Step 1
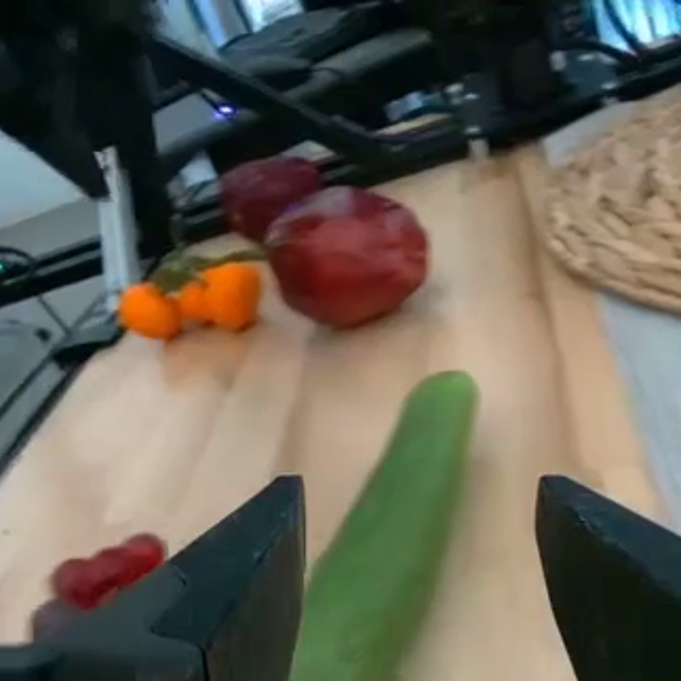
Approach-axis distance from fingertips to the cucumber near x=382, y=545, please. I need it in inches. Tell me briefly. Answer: Roughly 3.5 inches ahead of the tips.
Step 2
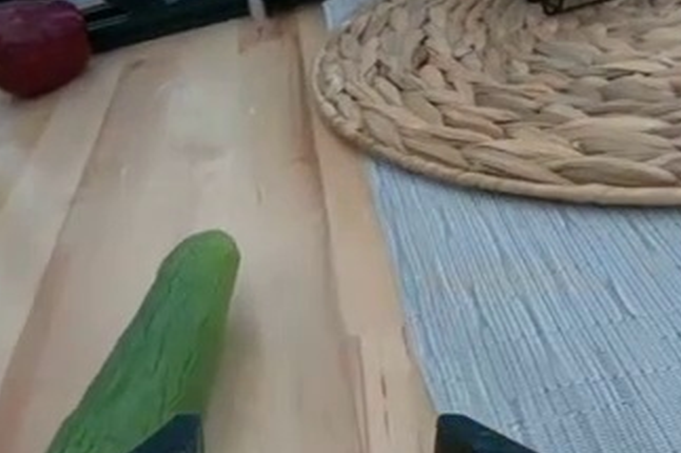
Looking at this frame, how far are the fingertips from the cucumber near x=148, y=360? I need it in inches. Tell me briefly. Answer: That's about 4.6 inches.
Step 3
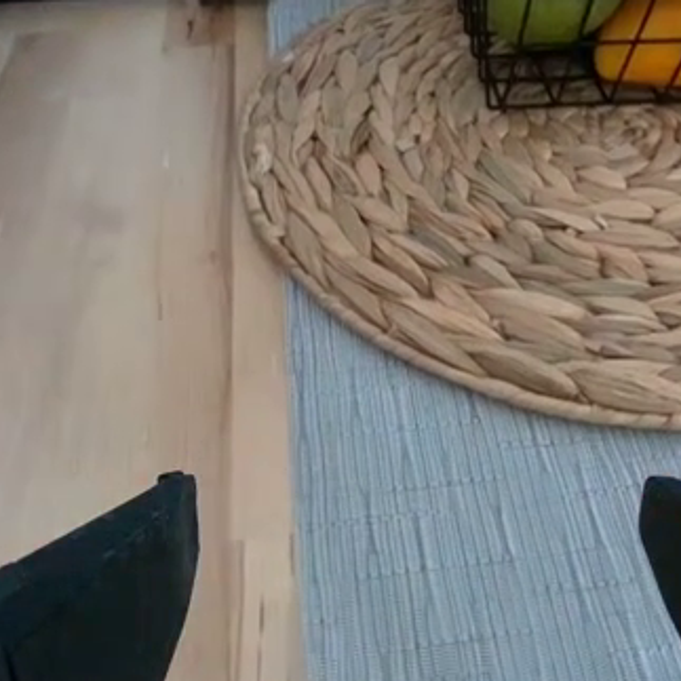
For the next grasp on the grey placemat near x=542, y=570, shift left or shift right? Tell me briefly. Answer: Right, judging by the image.
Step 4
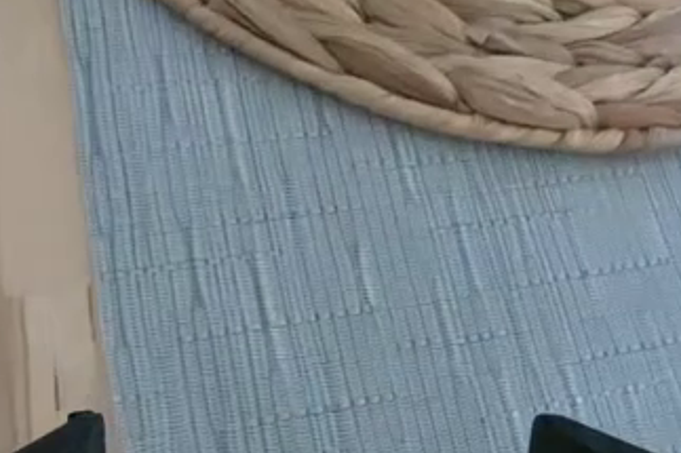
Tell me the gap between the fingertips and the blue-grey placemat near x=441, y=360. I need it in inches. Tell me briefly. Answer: Distance is 3.3 inches.
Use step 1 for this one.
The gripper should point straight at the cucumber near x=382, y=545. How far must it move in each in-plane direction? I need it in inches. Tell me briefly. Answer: The move is 0.2 inches to the left and 2.7 inches down.
